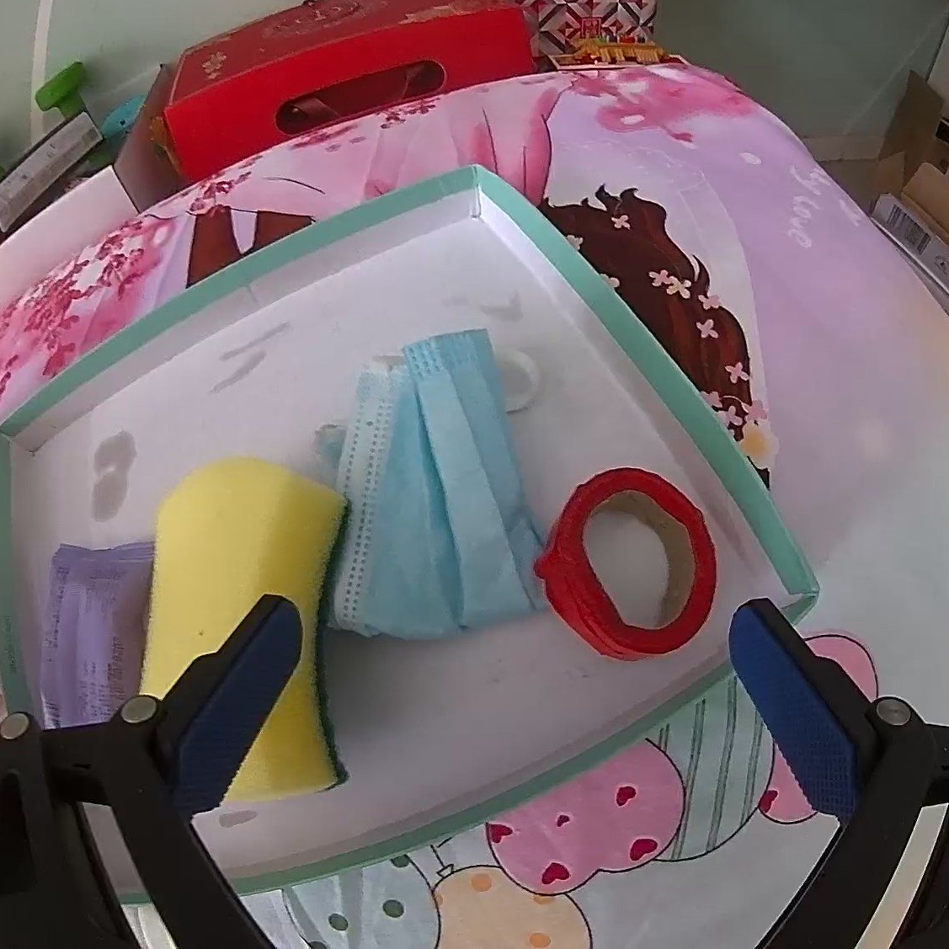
Find the distance between the red tape roll and the camera. Roughly is fine. Say it as you would aloud.
six inches
Compare the depth of the cartoon-print bedspread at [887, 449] and the tray; which is closer to the camera?
the tray
How wide does the hand have to open to take the light blue face mask? Roughly is fine. Say it as you would aloud.
two inches
Checking: how far is the light blue face mask from my camera right now? Roughly is fine. Say it as you would aloud.
six inches
Estimate, in the real 3D scene, the distance from the cartoon-print bedspread at [887, 449] to the tray at [457, 730]. Roughly is fine. Say it as you would aloud.
eight inches
